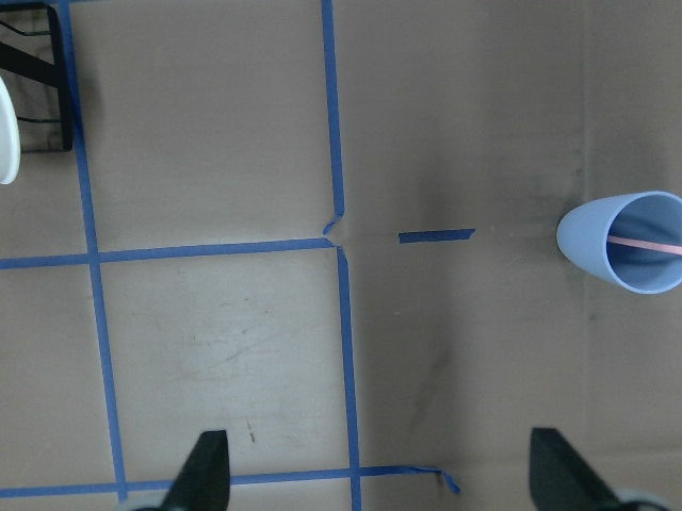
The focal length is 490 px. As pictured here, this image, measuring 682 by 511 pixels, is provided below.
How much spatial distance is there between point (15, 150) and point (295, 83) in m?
0.235

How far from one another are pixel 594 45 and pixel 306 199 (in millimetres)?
305

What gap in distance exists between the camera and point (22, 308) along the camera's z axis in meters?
0.480

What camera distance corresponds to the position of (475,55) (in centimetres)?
45.8

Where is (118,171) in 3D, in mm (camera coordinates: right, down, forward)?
(-215, -79, 466)

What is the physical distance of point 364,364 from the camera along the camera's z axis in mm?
492

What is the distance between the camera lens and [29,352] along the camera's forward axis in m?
0.486

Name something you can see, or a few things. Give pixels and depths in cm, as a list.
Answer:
- cup (623, 250): 45.8 cm

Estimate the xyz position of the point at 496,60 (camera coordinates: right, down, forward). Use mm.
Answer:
(140, -182, 459)

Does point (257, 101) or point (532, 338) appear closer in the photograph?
point (257, 101)

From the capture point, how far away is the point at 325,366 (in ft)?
1.613

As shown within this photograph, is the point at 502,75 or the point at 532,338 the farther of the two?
the point at 532,338

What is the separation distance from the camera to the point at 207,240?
0.475m

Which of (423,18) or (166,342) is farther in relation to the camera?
(166,342)

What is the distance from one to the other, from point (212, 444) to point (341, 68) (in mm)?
396

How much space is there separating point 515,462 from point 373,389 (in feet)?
0.548

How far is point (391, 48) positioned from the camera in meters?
0.456

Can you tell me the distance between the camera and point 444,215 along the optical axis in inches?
18.72
